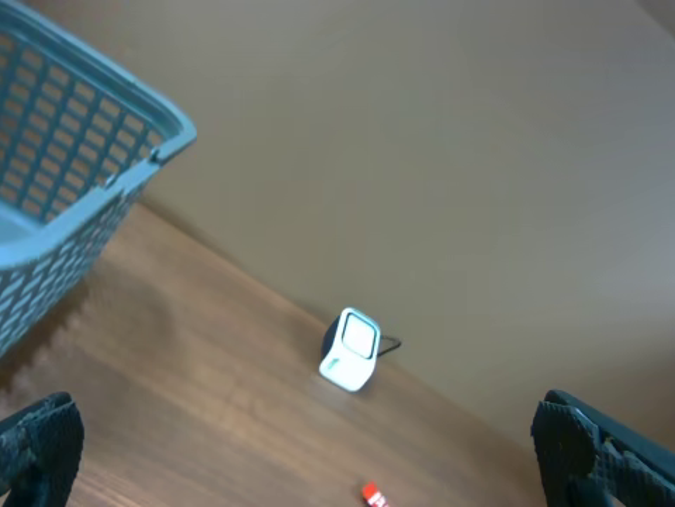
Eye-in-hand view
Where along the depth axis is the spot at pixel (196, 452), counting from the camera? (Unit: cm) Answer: It's roughly 54.4cm from the lens.
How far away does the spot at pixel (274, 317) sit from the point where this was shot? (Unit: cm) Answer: Roughly 86.5cm.
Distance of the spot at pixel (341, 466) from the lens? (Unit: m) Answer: It's roughly 0.674m from the lens.
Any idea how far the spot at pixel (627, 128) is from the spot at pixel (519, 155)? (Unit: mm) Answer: It's about 169mm.
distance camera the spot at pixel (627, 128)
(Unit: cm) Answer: It's about 76.6cm away.
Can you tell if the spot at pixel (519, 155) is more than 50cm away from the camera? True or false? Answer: true
